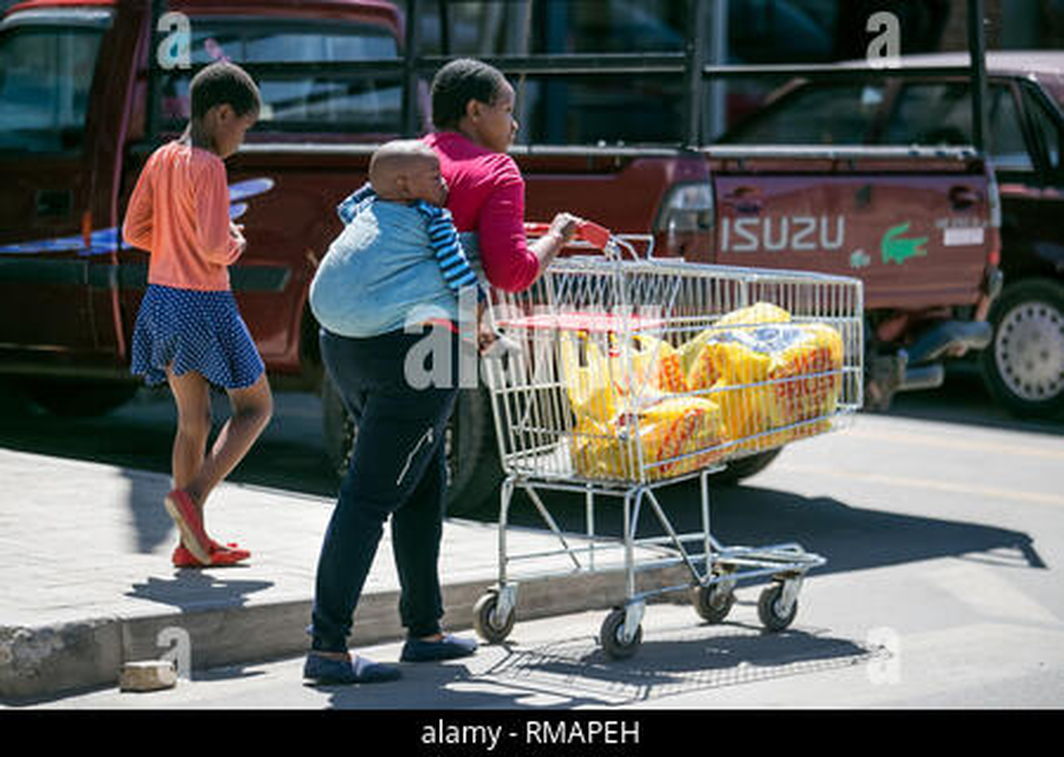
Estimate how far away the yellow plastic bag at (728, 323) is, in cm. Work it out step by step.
Edges: (687, 389), (784, 308)
True span ≈ 39.0 cm
Span in pixels = √((784 - 687)² + (389 - 308)²) = 126 px
Focal length ≈ 2060 px
Distance from the camera = focal length · true span / span in pixels = 2060 · 39.0 / 126 = 637.6 cm
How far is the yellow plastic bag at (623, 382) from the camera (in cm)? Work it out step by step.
Edges: (564, 379), (684, 380)
True span ≈ 36.0 cm
Span in pixels = √((684 - 564)² + (380 - 379)²) = 120 px
Distance from the camera = focal length · true span / span in pixels = 2060 · 36.0 / 120 = 618.0 cm
